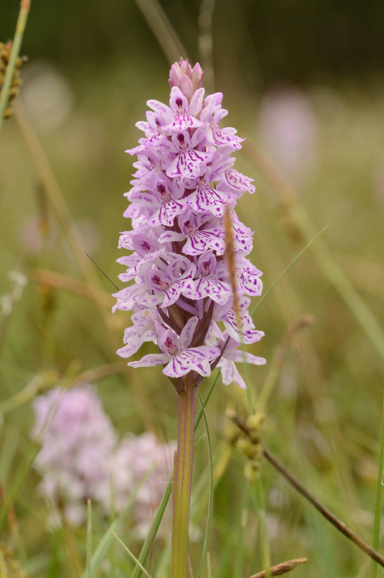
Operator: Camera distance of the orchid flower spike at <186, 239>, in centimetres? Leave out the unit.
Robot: 17.0
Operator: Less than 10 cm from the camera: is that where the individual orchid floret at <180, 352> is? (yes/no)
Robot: no
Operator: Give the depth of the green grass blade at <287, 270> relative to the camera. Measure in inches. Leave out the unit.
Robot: 7.1
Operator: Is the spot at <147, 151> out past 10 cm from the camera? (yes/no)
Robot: yes
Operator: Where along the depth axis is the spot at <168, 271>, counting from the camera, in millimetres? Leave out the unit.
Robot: 169
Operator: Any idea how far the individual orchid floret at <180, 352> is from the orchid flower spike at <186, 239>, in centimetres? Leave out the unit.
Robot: 2.4
